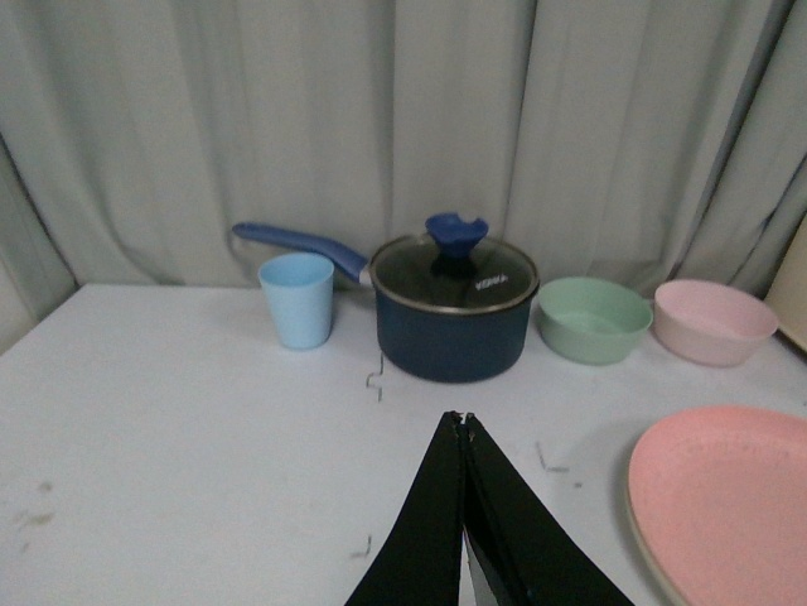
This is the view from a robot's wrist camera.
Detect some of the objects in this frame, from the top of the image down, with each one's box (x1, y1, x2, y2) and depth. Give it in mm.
light blue cup: [258, 252, 334, 350], 485 mm
green bowl: [537, 276, 653, 365], 583 mm
pink bowl: [653, 280, 778, 367], 580 mm
pink plate: [628, 405, 807, 606], 374 mm

